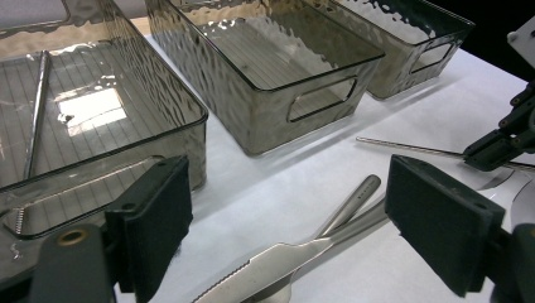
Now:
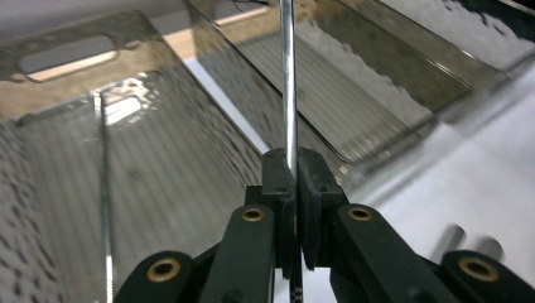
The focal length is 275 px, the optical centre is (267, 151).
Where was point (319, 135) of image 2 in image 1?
[239, 71]
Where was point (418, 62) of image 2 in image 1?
[343, 36]
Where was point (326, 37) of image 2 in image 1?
[273, 23]
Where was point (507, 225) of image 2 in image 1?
hidden
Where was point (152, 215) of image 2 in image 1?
[81, 152]
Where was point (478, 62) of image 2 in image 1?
[395, 39]
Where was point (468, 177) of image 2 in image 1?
[390, 140]
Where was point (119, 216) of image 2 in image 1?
[46, 151]
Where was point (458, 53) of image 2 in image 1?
[380, 32]
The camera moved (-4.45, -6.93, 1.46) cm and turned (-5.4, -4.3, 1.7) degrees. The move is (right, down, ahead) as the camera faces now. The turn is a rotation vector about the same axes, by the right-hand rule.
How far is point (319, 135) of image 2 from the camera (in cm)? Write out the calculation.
Same point in image 1: (239, 71)
Lens distortion: small
Without the rotation = (239, 71) rotated by (5.4, 4.3, -1.7) degrees = (256, 43)
Shift in y = 43 − 135 = -92 px
Pixels from centre = 43 − 151 = -108 px
Depth = (focal length × move down − pixels from centre × move ahead) / shift = (275 × (-6.93) − (-108) × 1.46) / (-92) = (-1905.75 − (-157.68)) / (-92) = -1748.07 / (-92) = 19.0 cm
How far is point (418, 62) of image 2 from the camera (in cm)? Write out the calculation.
Same point in image 1: (343, 36)
Lens distortion: small
Without the rotation = (343, 36) rotated by (5.4, 4.3, -1.7) degrees = (366, -2)
Shift in y = -2 − 62 = -64 px
Pixels from centre = -2 − 151 = -153 px
Depth = (focal length × move down − pixels from centre × move ahead) / shift = (275 × (-6.93) − (-153) × 1.46) / (-64) = (-1905.75 − (-223.38)) / (-64) = -1682.37 / (-64) = 26.3 cm
